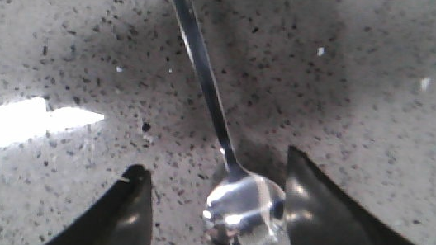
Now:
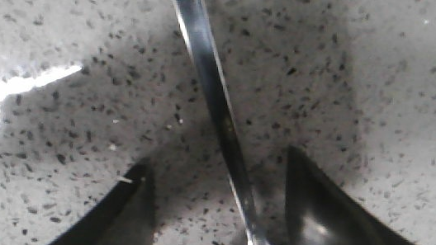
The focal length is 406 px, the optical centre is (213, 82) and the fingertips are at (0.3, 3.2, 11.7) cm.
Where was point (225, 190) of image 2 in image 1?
[207, 129]
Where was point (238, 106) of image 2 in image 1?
[215, 58]
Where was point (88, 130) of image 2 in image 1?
[98, 77]
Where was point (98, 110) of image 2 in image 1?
[106, 60]
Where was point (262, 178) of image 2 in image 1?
[236, 119]
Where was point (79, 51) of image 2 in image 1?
[92, 13]
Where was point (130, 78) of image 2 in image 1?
[130, 35]
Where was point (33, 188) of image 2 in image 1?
[54, 125]
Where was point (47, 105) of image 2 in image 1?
[66, 56]
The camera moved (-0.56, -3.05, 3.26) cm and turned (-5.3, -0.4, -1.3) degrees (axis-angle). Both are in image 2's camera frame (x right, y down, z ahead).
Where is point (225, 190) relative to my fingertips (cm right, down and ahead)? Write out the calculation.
Same point in image 1: (207, 129)
Lens distortion: small
Without the rotation = (207, 129) rotated by (5.3, 0.4, 1.3) degrees = (209, 91)
Parallax in y = 91 - 190 = -99 px
Pixels from centre = 91 - 82 = 9 px
Depth = (focal length * move down - pixels from centre * move ahead) / parallax = (406 * (-3.05) - 9 * 3.26) / (-99) = (-1238.3 - 29.34) / (-99) = -1267.64 / (-99) = 12.8 cm
Right of the camera = (x - centre x) * depth / focal length = (225 - 213) * 12.8 / 406 = 0.4 cm
Down from the camera = (y - centre y) * depth / focal length = (190 - 82) * 12.8 / 406 = 3.4 cm
Offset = (right, down, depth) - fingertips = (0.4, 3.4, 12.8) - (0.3, 3.2, 11.7) = (0.1, 0.2, 1.1) cm
Between the fingers? maybe
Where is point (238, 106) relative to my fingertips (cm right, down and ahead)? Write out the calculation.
Same point in image 1: (215, 58)
Lens distortion: small
Without the rotation = (215, 58) rotated by (5.3, 0.4, 1.3) degrees = (219, 20)
Parallax in y = 20 - 106 = -86 px
Pixels from centre = 20 - 82 = -62 px
Depth = (focal length * move down - pixels from centre * move ahead) / parallax = (406 * (-3.05) - (-62) * 3.26) / (-86) = (-1238.3 - (-202.12)) / (-86) = -1036.18 / (-86) = 12.0 cm
Right of the camera = (x - centre x) * depth / focal length = (238 - 213) * 12.0 / 406 = 0.7 cm
Down from the camera = (y - centre y) * depth / focal length = (106 - 82) * 12.0 / 406 = 0.7 cm
Offset = (right, down, depth) - fingertips = (0.7, 0.7, 12.0) - (0.3, 3.2, 11.7) = (0.4, -2.5, 0.3) cm
Between the fingers? no
